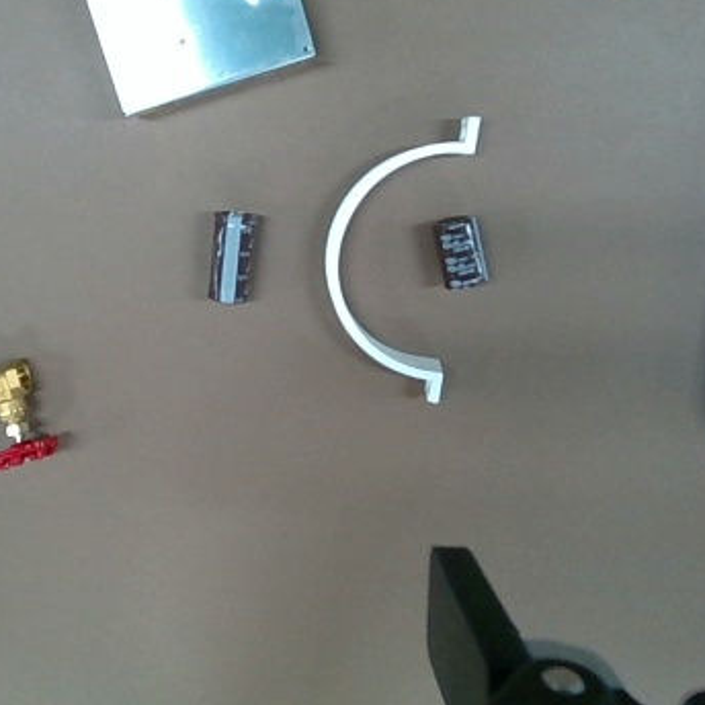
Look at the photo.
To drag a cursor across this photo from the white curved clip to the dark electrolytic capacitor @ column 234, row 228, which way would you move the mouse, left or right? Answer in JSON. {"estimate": "left"}
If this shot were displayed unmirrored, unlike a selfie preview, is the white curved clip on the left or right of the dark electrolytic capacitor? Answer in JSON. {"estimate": "right"}
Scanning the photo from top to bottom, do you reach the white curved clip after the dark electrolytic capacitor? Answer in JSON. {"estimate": "yes"}
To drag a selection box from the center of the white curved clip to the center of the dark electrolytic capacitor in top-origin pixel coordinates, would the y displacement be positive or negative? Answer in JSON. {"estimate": "negative"}
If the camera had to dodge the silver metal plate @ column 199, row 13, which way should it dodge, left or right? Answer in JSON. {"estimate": "right"}
